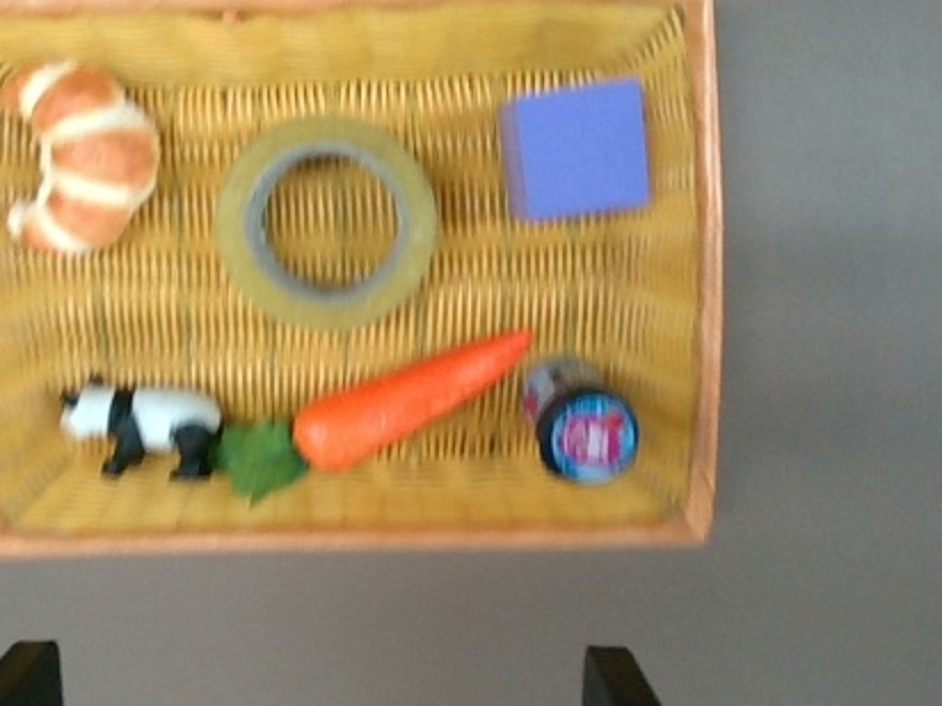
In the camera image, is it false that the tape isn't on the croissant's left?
no
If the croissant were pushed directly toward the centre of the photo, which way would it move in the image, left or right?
right
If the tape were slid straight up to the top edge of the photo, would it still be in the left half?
yes
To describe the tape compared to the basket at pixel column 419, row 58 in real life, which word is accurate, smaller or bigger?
smaller
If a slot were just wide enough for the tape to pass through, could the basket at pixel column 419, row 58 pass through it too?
no
